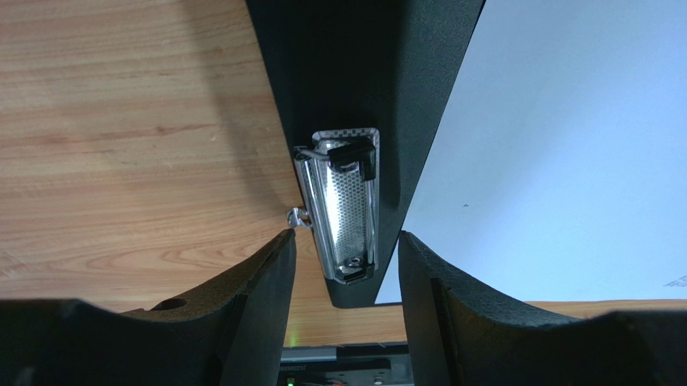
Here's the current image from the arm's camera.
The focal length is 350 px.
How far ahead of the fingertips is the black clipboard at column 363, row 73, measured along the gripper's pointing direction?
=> 1.0 centimetres
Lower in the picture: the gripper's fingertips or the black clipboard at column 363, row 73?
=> the gripper's fingertips
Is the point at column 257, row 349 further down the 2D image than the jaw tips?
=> yes
